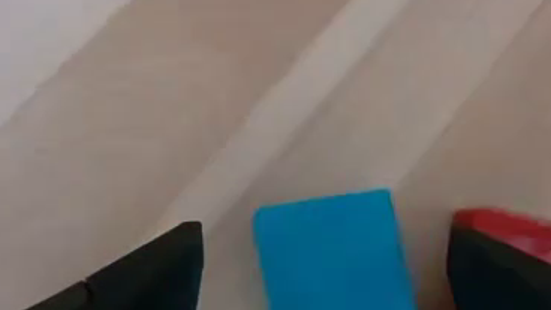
Is it the case that point column 376, row 274 is closer to the camera than point column 512, row 202?
Answer: Yes.
Can you tell how far point column 388, row 297 is from the camera? Answer in a sentence.
Answer: The camera is separated from point column 388, row 297 by 116 mm.
Okay, point column 382, row 297 versus point column 246, row 20: which one's closer to the camera? Answer in a sentence.
Answer: Of point column 382, row 297 and point column 246, row 20, the shallower in depth is point column 382, row 297.
